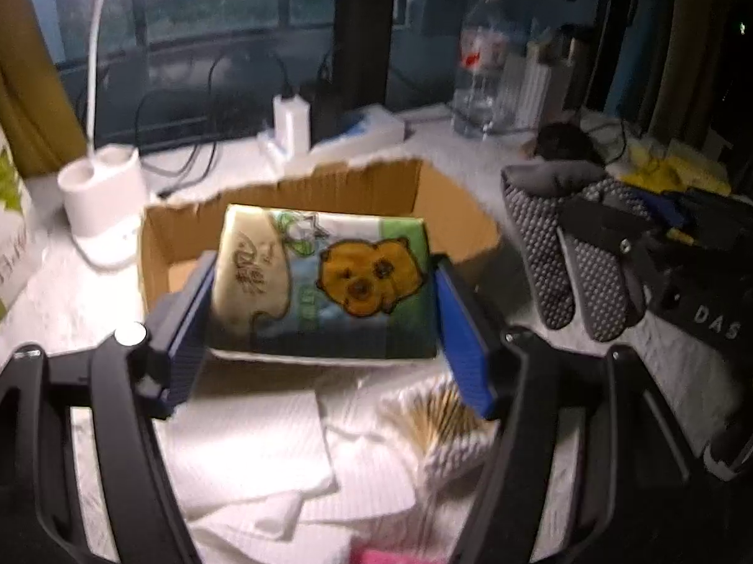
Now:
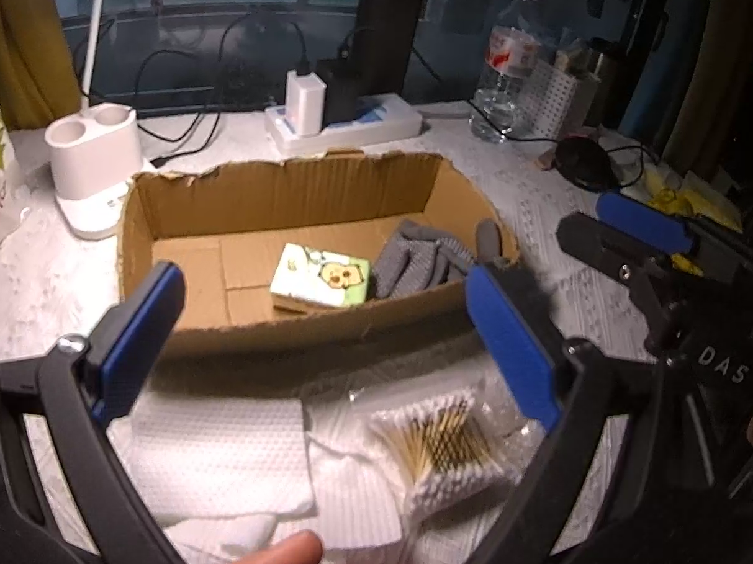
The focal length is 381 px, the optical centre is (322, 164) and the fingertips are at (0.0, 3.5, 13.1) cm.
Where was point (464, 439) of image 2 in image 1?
[467, 411]
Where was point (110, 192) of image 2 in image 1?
[123, 226]
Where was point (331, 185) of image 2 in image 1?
[323, 198]
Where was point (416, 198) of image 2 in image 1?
[404, 200]
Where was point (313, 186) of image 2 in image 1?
[307, 201]
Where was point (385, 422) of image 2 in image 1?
[392, 403]
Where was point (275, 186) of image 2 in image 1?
[272, 204]
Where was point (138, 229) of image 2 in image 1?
[154, 257]
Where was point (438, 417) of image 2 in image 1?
[440, 393]
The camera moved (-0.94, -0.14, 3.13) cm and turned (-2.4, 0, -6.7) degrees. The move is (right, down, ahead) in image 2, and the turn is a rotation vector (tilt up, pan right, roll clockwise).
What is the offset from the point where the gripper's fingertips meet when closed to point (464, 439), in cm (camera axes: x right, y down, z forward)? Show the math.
Match in image 1: (467, 411)
Lens distortion: too large to triangulate
Estimated depth ≈ 16.4 cm
Right of the camera ≈ 8.1 cm
Down from the camera ≈ 15.7 cm
Offset = (right, down, depth) - fingertips = (8.1, 15.7, 16.4) - (0.0, 3.5, 13.1) = (8.1, 12.2, 3.3) cm
Between the fingers? no
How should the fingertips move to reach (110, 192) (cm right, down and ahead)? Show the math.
Match in image 1: (123, 226)
Lens distortion: too large to triangulate
Estimated depth ≈ 31.3 cm
Right of the camera ≈ -19.6 cm
Down from the camera ≈ 2.6 cm
Offset = (right, down, depth) - fingertips = (-19.6, 2.6, 31.3) - (0.0, 3.5, 13.1) = (-19.6, -0.9, 18.2) cm
Between the fingers? no
